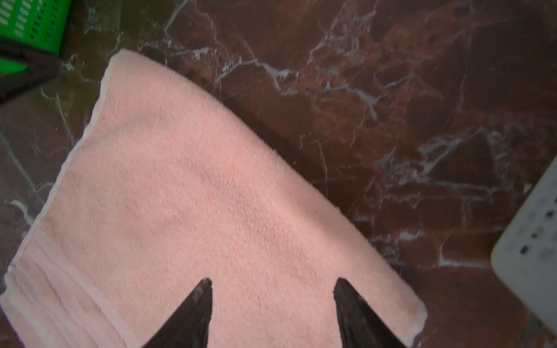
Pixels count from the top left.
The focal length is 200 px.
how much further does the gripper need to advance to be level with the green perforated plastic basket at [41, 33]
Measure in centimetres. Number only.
21.8
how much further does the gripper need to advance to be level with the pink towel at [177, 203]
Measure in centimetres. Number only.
10.6
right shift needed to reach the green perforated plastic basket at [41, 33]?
no
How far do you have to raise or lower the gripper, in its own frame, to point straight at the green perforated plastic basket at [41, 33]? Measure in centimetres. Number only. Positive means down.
-12.4
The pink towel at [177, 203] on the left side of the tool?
yes
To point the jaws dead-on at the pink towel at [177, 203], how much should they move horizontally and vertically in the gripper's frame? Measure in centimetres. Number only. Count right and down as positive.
(-9.4, 2.7)
